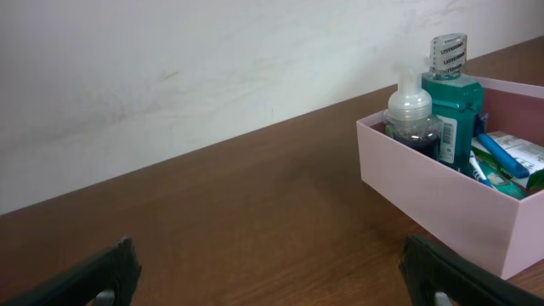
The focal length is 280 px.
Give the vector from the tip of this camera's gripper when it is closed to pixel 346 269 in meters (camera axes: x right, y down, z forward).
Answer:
(0.075, 0.083, 0.183)

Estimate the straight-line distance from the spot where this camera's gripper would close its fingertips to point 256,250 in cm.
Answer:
24.7

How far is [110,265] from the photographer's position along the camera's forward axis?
7.9cm

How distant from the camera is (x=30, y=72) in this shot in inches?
19.21

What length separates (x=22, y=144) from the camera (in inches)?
20.91

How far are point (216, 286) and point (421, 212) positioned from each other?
0.767ft

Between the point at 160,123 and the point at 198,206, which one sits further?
the point at 160,123

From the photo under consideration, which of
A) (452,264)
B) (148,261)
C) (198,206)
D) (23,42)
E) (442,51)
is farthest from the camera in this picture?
(23,42)

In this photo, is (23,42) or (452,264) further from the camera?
(23,42)

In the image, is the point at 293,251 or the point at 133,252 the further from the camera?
the point at 293,251

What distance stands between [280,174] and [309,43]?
0.308 m

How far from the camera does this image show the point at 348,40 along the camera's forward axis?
1.988 feet

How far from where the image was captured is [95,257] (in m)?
0.076

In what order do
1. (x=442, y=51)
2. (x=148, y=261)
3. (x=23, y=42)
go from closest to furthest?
(x=442, y=51) → (x=148, y=261) → (x=23, y=42)

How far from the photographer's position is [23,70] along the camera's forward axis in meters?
0.484

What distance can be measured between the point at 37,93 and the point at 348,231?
23.16 inches

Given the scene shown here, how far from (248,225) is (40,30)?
19.22 inches

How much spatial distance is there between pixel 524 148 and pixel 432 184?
6.65 inches

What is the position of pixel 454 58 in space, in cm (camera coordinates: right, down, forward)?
(18.1, -9.5, 27.2)

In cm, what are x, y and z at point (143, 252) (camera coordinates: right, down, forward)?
(-17.7, 13.4, 37.3)

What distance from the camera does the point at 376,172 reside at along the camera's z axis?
0.351 meters

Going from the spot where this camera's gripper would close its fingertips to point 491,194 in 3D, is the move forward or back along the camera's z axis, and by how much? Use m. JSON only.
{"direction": "forward", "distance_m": 0.108}

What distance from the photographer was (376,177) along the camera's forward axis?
1.159 ft

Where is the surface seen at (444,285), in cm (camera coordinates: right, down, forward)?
(4.6, 3.5, 7.3)

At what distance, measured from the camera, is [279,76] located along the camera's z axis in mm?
602

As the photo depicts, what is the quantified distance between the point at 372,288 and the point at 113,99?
0.547 m

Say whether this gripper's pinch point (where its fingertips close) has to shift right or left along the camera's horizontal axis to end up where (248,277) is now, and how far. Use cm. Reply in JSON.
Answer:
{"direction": "left", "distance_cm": 2.5}
